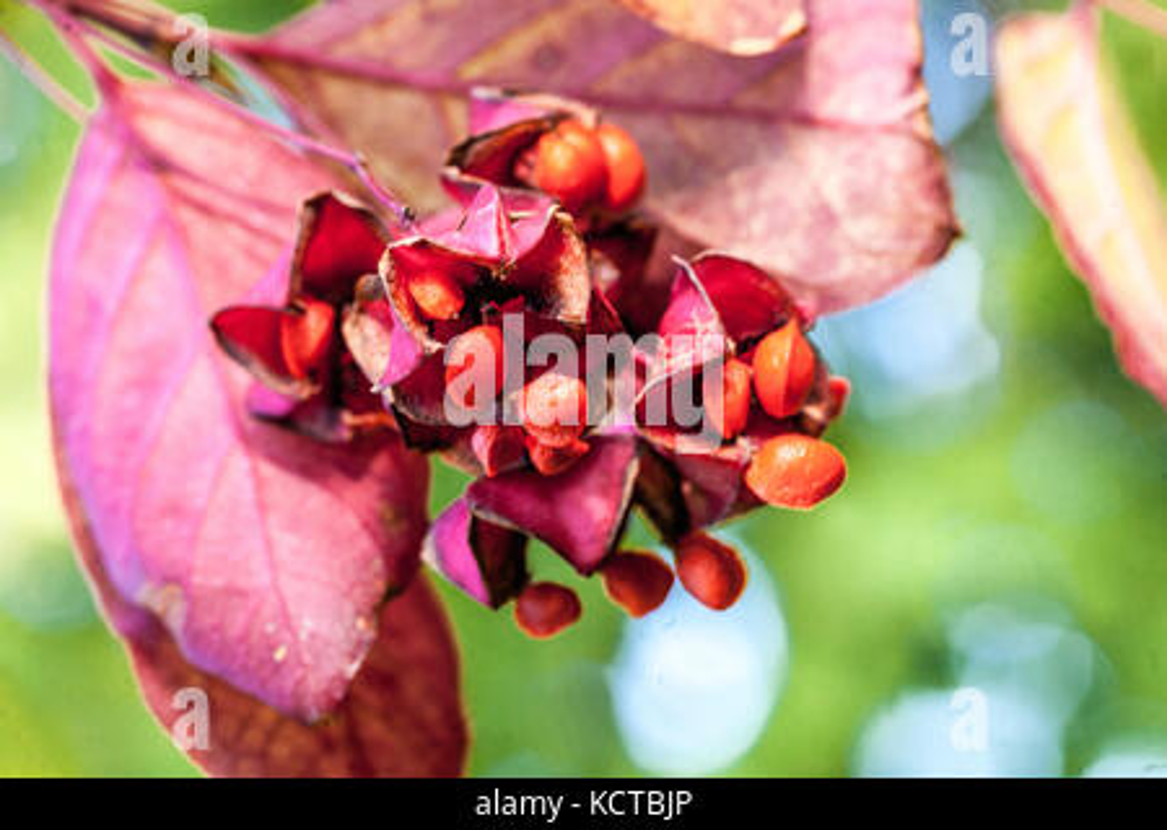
the glossy berry at (x=784, y=372) depth (from camera): 5.8 inches
distance the berry cluster at (x=540, y=369) to the red seed capsule at (x=794, y=470): 0.8 inches
spatial distance the surface at (x=776, y=322) to the glossy berry at (x=784, y=372): 0.3 inches
point-to-point distance the surface at (x=252, y=245)–the surface at (x=566, y=73): 1.3 inches
the berry cluster distance from lens: 5.6 inches
the surface at (x=776, y=322) z-depth: 6.0 inches
distant one of the surface at (x=252, y=245), the red seed capsule at (x=794, y=470): the surface at (x=252, y=245)
